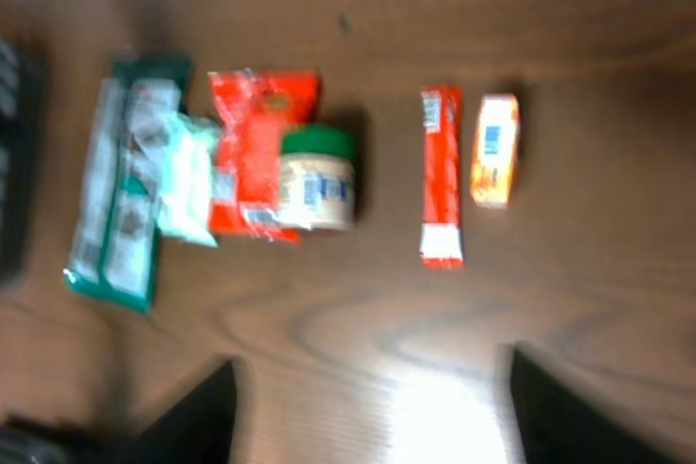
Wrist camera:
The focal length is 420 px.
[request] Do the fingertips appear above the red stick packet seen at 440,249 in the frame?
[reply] No.
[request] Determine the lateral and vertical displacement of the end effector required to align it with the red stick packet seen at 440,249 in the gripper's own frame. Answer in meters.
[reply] 0.063 m to the right, then 0.090 m down.
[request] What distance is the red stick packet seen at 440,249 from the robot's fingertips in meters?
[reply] 0.266 m.
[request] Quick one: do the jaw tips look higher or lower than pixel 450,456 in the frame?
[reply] Higher.
